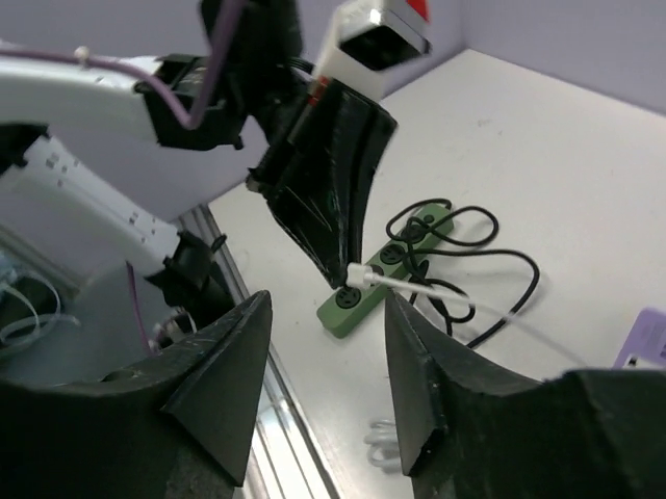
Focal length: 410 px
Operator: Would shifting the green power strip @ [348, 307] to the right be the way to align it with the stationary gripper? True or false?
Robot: false
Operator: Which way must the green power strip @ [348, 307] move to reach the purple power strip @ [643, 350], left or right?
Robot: right
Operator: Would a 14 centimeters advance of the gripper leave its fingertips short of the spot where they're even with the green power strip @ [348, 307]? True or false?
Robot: true
